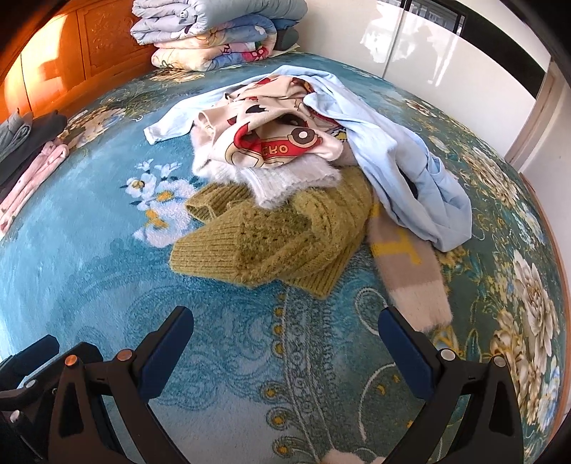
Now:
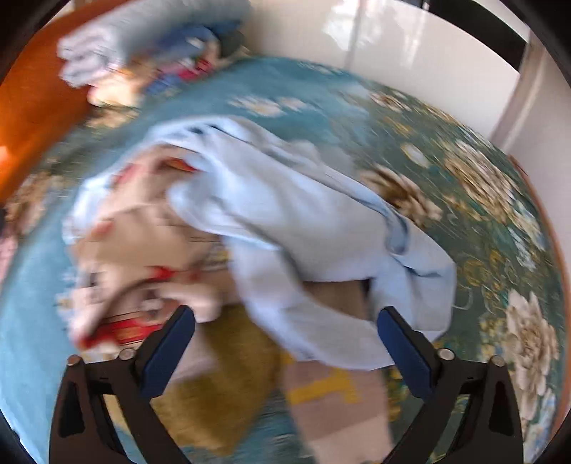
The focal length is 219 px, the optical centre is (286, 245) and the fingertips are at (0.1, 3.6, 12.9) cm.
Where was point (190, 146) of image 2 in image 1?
[307, 80]
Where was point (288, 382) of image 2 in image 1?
[374, 235]
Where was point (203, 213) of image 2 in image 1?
[326, 109]
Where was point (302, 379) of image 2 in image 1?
[383, 236]
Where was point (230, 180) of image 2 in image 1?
[342, 99]
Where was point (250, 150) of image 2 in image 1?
[348, 92]
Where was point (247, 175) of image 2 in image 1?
[351, 101]
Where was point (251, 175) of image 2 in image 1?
[353, 101]
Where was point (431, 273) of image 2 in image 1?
[455, 201]
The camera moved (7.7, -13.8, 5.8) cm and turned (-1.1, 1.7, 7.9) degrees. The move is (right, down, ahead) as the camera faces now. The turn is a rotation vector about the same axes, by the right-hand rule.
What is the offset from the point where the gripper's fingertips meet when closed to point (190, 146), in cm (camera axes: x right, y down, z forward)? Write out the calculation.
Match in image 1: (307, 80)
Lens distortion: too large to triangulate
Depth ≈ 15.7 cm
Right of the camera ≈ -8.0 cm
Down from the camera ≈ -8.3 cm
Offset = (right, down, depth) − fingertips = (-8.0, -8.3, 15.7) − (0.1, 3.6, 12.9) = (-8.1, -11.9, 2.8) cm
Between the fingers? no
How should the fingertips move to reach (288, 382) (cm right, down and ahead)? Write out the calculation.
Match in image 1: (374, 235)
Lens distortion: too large to triangulate
Depth ≈ 15.6 cm
Right of the camera ≈ 0.2 cm
Down from the camera ≈ 11.3 cm
Offset = (right, down, depth) − fingertips = (0.2, 11.3, 15.6) − (0.1, 3.6, 12.9) = (0.1, 7.7, 2.7) cm
Between the fingers? no
